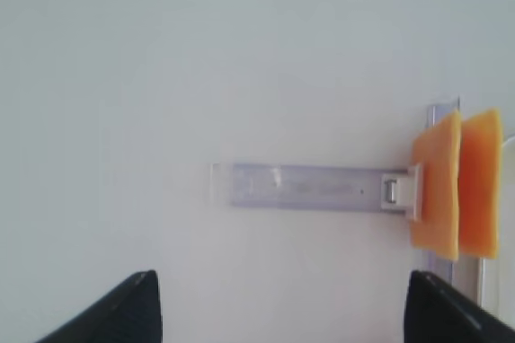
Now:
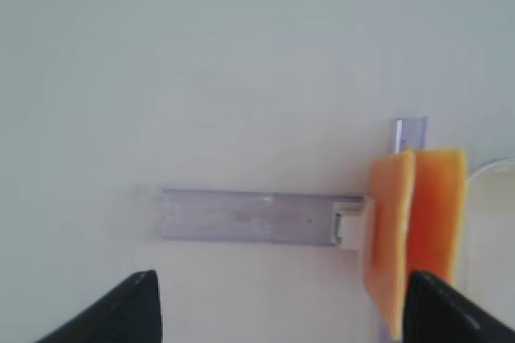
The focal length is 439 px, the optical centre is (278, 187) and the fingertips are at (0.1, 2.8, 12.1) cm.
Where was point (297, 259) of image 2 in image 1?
[352, 224]
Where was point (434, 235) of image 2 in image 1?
[478, 185]
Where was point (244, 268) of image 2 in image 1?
[305, 232]
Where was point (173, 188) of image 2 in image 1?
[240, 163]
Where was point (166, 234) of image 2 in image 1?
[236, 203]
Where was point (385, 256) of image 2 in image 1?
[436, 209]
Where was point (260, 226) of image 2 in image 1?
[319, 196]
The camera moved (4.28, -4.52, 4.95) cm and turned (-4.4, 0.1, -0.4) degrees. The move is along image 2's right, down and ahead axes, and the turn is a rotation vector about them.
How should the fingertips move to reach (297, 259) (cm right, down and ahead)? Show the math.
Match in image 1: (352, 224)
Lens distortion: small
Without the rotation = (352, 224) rotated by (4.4, -0.1, 0.4) degrees = (351, 191)
Shift in y = 191 - 259 = -68 px
Pixels from centre = 191 - 187 = 4 px
Depth = (focal length * move down - pixels from centre * move ahead) / shift = (439 * (-4.52) - 4 * 4.95) / (-68) = (-1984.28 - 19.8) / (-68) = -2004.08 / (-68) = 29.5 cm
Right of the camera = (x - centre x) * depth / focal length = (297 - 278) * 29.5 / 439 = 1.3 cm
Down from the camera = (y - centre y) * depth / focal length = (259 - 187) * 29.5 / 439 = 4.8 cm
Offset = (right, down, depth) - fingertips = (1.3, 4.8, 29.5) - (0.1, 2.8, 12.1) = (1.2, 2.0, 17.4) cm
Between the fingers? no
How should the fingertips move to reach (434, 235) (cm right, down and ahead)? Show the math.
Match in image 1: (478, 185)
Lens distortion: small
Without the rotation = (478, 185) rotated by (4.4, -0.1, 0.4) degrees = (478, 153)
Shift in y = 153 - 235 = -82 px
Pixels from centre = 153 - 187 = -34 px
Depth = (focal length * move down - pixels from centre * move ahead) / shift = (439 * (-4.52) - (-34) * 4.95) / (-82) = (-1984.28 - (-168.3)) / (-82) = -1815.98 / (-82) = 22.1 cm
Right of the camera = (x - centre x) * depth / focal length = (434 - 278) * 22.1 / 439 = 7.9 cm
Down from the camera = (y - centre y) * depth / focal length = (235 - 187) * 22.1 / 439 = 2.4 cm
Offset = (right, down, depth) - fingertips = (7.9, 2.4, 22.1) - (0.1, 2.8, 12.1) = (7.8, -0.4, 10.0) cm
Between the fingers? no
